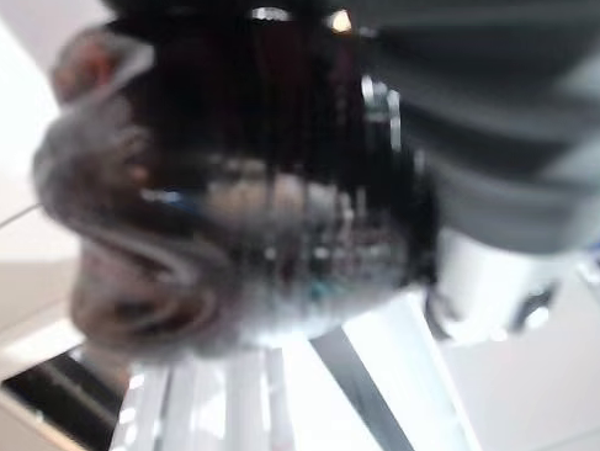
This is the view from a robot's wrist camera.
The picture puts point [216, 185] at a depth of 6 centimetres.
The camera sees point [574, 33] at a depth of 5 centimetres.
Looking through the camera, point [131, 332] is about 7 centimetres away.
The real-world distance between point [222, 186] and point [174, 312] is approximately 3 centimetres.
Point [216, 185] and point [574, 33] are 5 centimetres apart.
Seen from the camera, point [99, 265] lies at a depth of 7 centimetres.
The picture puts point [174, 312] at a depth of 7 centimetres.
